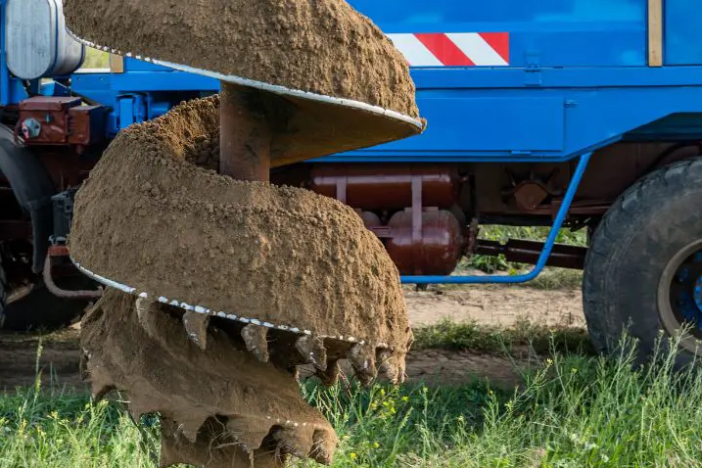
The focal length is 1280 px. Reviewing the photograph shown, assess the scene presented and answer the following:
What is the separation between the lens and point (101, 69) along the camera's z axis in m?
6.78

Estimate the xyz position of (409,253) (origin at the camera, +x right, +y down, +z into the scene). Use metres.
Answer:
(0.27, 0.09, 5.89)

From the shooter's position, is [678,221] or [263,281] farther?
[678,221]

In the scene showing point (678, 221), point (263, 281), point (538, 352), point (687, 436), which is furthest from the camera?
point (538, 352)

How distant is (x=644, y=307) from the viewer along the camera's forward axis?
5.57 metres

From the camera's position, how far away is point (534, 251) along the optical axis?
6294mm

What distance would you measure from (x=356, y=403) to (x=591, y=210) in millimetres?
1545

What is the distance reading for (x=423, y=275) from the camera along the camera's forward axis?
595 cm

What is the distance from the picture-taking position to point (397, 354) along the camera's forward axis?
2653 mm

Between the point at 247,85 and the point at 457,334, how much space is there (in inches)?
188

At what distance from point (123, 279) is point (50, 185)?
387 centimetres

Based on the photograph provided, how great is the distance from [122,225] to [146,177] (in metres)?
0.11

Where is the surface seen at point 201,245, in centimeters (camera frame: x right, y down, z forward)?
(-29, 2, 246)

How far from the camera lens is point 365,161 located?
596 cm

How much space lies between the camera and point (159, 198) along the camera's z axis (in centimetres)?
255

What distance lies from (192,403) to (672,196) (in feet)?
11.4

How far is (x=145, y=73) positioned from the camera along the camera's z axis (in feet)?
19.9

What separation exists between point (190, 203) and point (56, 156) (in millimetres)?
4067

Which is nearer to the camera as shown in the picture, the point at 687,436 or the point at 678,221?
the point at 687,436

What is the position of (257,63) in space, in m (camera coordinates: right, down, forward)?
(-0.18, -0.32, 2.44)

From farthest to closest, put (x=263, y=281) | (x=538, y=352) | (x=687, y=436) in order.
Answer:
(x=538, y=352), (x=687, y=436), (x=263, y=281)

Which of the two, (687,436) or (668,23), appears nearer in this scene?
(687,436)

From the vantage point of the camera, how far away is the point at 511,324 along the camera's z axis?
774 cm
